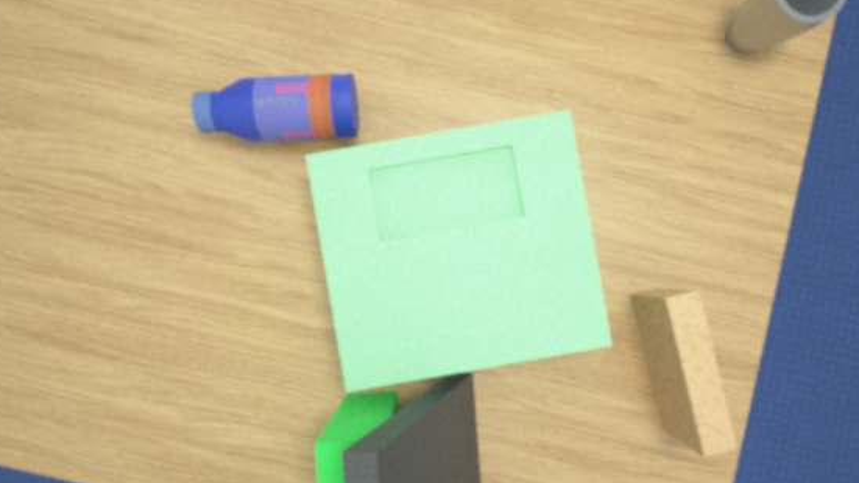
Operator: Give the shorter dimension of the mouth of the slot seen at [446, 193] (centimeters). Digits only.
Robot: 5
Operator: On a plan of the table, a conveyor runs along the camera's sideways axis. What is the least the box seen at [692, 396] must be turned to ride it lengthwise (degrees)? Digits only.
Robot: 77
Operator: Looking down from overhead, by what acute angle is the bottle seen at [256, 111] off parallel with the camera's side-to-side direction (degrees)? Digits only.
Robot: 2
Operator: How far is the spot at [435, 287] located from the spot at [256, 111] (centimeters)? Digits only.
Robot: 18
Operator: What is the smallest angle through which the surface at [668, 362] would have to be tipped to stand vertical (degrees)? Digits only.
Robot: 0
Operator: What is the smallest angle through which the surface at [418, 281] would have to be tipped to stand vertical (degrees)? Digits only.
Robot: 90
